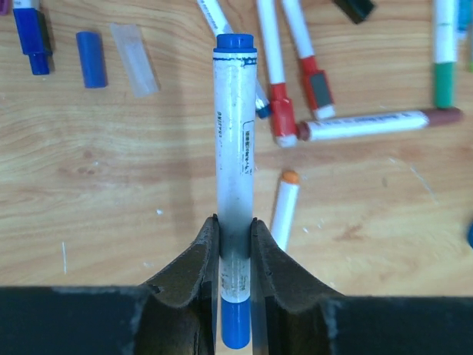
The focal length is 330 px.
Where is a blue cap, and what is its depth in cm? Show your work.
Pixel: (90, 45)
Edges: (87, 32), (96, 87)
Span in the image = sqrt((96 - 87)^2 + (87 - 32)^2) = 56 px
Physical span: about 3.0 cm
Depth = focal length * physical span / span in the image = 330 * 3.0 / 56 = 17.7 cm
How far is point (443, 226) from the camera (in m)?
0.269
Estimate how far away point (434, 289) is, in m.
0.284
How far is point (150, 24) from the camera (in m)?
0.197
